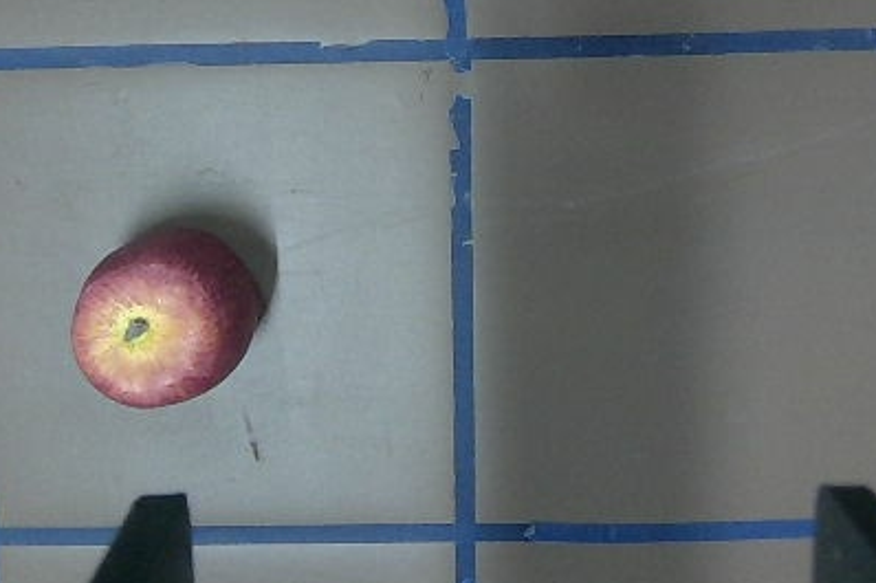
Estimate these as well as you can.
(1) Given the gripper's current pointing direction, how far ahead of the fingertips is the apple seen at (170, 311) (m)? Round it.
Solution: 0.26 meters
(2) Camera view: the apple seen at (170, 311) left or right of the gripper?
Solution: left
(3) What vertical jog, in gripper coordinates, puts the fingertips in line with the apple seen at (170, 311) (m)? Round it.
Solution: down: 0.04 meters
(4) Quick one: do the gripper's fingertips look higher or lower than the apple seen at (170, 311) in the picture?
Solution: lower
